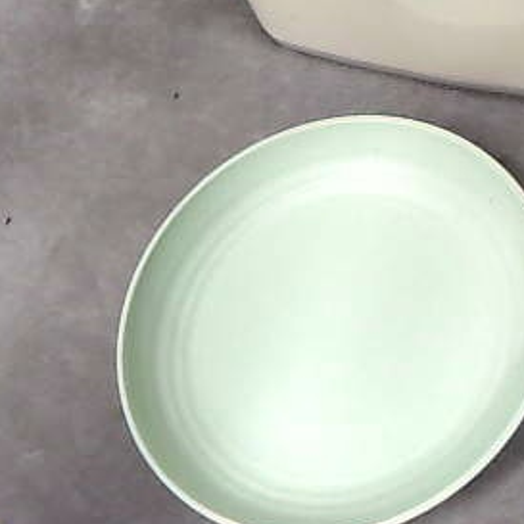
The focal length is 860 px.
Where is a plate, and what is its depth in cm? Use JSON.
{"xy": [344, 329], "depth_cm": 39.6}
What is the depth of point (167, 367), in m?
0.417
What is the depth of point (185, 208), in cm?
42.5
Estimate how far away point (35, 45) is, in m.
0.545
